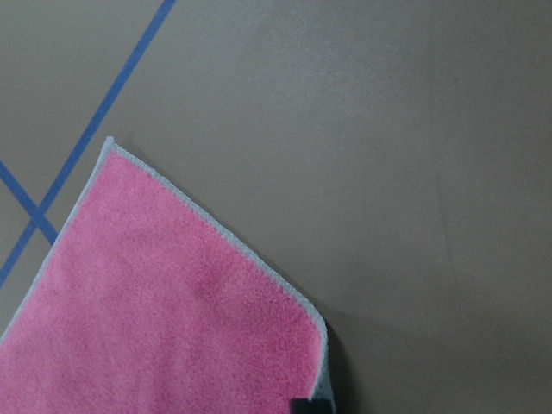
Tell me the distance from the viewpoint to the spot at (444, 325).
0.174 metres.
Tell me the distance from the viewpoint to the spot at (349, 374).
0.188 metres.
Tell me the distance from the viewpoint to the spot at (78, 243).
0.270 metres.
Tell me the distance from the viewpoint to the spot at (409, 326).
0.180 metres.
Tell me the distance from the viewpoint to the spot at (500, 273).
0.168 metres.
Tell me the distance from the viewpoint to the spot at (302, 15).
0.228 metres.
